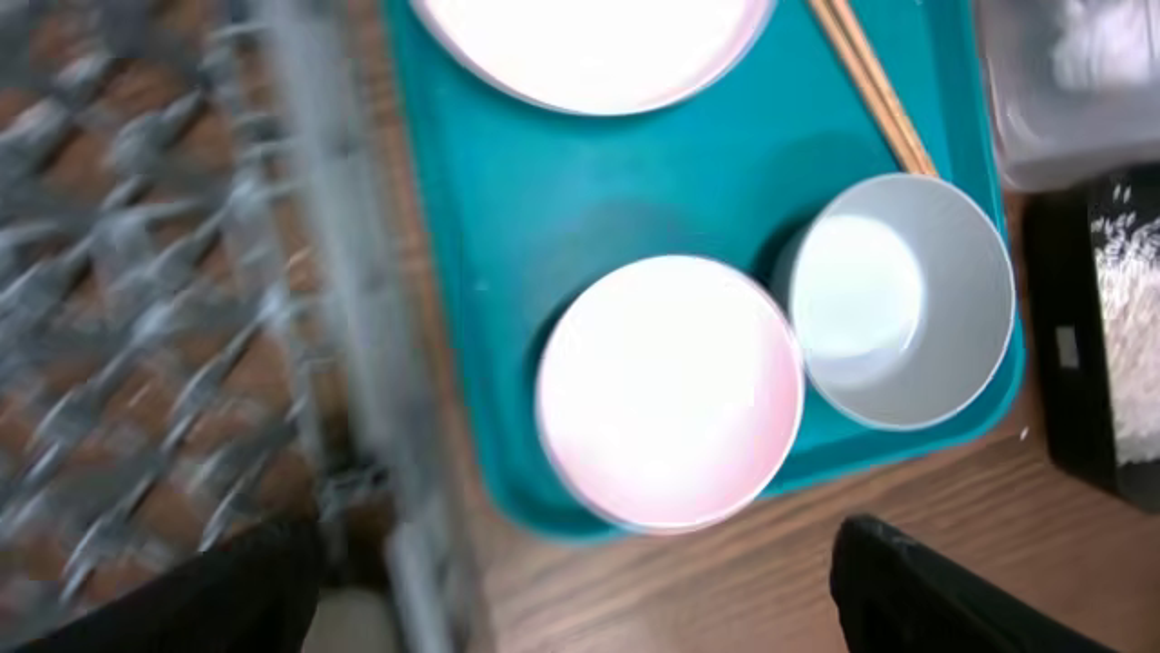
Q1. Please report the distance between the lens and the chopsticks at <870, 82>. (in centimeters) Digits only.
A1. 31.9

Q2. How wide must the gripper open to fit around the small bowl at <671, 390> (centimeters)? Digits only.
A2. 12.1

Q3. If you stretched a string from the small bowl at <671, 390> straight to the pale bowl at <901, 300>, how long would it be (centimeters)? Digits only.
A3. 14.3

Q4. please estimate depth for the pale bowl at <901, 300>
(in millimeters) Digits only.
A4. 326

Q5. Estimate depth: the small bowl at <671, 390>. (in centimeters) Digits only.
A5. 30.0

